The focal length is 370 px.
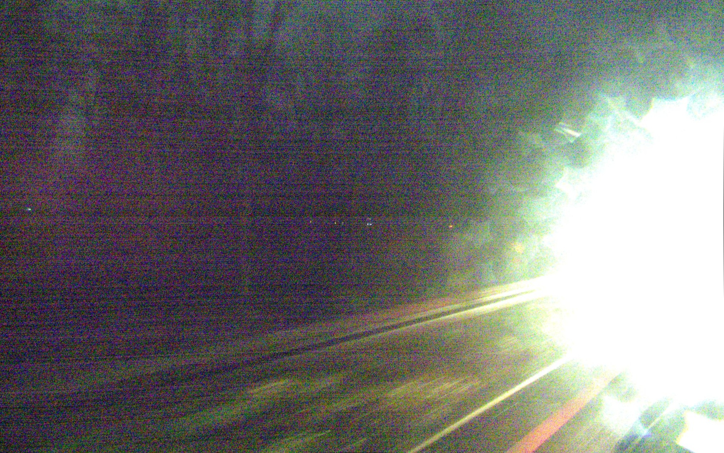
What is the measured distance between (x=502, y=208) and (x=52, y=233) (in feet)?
41.2

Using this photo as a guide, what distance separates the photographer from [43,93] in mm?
4269

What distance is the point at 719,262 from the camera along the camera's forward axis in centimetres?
1503

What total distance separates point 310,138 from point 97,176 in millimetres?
4144

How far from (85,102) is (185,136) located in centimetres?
124

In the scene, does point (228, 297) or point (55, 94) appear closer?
point (55, 94)

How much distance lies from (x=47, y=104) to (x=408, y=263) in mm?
8007

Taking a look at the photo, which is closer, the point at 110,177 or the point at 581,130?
the point at 110,177

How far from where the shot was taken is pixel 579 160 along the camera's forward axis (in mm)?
24793

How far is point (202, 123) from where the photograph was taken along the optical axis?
5.87m

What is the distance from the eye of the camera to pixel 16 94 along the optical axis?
415 cm

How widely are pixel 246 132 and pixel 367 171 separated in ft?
131

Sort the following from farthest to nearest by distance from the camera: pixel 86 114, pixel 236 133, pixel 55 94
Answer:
1. pixel 236 133
2. pixel 86 114
3. pixel 55 94

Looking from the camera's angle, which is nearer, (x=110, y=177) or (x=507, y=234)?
(x=110, y=177)

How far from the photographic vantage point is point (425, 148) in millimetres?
31796

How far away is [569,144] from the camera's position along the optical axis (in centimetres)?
2595

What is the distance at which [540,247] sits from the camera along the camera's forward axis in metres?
13.7

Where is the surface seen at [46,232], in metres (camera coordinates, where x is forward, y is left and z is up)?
(4.93, 4.10, -0.13)

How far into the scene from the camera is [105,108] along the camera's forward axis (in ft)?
15.4

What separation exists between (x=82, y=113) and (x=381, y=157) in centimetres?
2934

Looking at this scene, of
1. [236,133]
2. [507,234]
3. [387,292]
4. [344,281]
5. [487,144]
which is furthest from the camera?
[387,292]

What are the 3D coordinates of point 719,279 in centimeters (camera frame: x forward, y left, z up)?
(1033, -1001, -151)

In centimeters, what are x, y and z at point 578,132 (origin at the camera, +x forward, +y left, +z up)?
(2524, -1494, 583)
